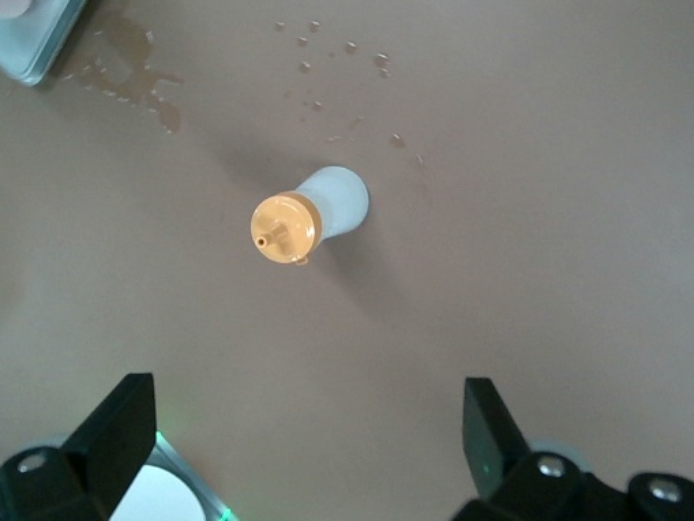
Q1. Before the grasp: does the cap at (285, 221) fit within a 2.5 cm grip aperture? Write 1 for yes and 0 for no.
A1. 0

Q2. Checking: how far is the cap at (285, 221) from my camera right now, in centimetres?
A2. Approximately 40 cm.

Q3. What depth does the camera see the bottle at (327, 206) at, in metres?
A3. Approximately 0.45 m.

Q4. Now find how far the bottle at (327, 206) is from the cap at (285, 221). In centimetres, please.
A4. Approximately 5 cm.

